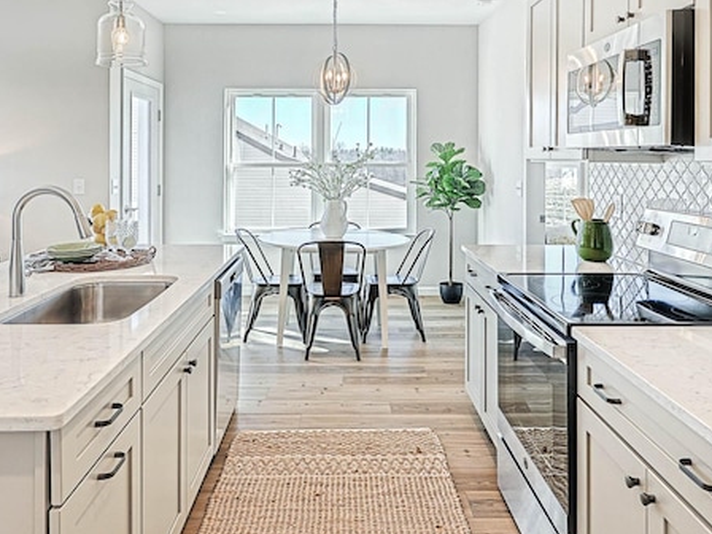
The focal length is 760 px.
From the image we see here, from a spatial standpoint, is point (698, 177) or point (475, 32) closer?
point (698, 177)

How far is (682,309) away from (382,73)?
587cm

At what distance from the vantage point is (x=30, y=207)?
19.8 feet

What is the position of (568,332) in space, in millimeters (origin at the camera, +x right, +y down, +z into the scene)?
(563, 175, 2054)

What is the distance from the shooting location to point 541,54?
3.79 m

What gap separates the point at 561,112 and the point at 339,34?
15.5 ft

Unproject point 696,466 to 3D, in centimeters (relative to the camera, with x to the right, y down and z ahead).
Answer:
(58, 34, 134)

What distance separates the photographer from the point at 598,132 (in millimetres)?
2805

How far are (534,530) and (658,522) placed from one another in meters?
1.00

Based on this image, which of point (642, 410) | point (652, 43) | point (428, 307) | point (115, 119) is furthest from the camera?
point (428, 307)

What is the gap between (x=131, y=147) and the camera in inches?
268

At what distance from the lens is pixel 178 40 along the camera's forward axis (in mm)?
7571

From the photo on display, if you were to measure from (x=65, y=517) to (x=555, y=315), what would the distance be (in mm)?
1414

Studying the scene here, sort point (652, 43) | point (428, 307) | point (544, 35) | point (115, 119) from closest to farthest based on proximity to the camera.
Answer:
point (652, 43), point (544, 35), point (115, 119), point (428, 307)

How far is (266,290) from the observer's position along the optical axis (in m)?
5.55

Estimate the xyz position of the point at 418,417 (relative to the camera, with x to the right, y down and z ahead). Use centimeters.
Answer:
(32, 78, 399)

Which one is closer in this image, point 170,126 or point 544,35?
point 544,35

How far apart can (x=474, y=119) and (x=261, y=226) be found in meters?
2.44

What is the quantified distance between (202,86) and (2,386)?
6597 millimetres

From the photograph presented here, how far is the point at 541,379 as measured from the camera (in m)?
2.35

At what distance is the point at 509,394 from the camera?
2.85 metres

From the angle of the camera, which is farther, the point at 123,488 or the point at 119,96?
the point at 119,96

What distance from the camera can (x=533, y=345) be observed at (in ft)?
7.79
